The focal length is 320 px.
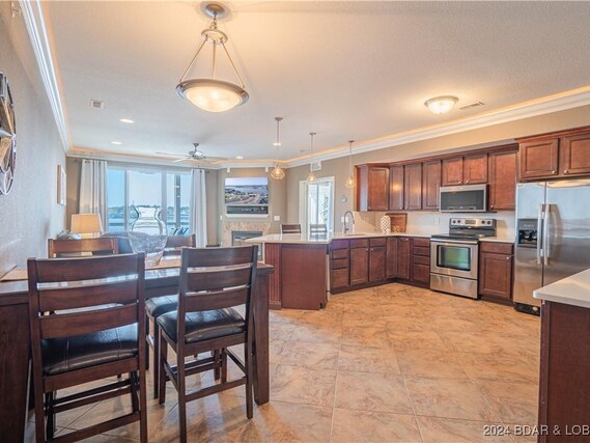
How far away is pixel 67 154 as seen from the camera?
22.6ft

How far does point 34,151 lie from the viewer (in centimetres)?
271

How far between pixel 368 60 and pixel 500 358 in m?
2.86

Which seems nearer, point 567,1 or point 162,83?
point 567,1

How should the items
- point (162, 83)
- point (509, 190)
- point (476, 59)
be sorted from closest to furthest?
point (476, 59), point (162, 83), point (509, 190)

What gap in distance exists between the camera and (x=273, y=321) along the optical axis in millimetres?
3719

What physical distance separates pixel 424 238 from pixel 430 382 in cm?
335

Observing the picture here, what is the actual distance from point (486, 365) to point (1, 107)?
3.70 metres

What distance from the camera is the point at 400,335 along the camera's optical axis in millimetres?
3253

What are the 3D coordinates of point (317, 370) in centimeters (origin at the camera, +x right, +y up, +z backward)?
(19, -120, -254)

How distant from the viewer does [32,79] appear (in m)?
2.56

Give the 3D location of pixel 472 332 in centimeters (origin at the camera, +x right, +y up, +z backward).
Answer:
(190, -119, -335)

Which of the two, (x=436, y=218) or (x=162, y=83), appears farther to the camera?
(x=436, y=218)

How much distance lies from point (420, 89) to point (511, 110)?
1.50m

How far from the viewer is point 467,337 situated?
3213 mm

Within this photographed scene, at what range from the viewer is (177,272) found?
190cm

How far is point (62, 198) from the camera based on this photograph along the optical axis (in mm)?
5310

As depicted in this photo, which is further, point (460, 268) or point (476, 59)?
point (460, 268)

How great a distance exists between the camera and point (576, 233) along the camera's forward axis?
347 centimetres

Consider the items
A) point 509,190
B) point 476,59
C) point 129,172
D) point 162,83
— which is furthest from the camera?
point 129,172

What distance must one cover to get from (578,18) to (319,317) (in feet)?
11.5

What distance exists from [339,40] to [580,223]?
3.28 meters

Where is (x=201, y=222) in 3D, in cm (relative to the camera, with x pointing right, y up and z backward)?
(-249, -3, -849)
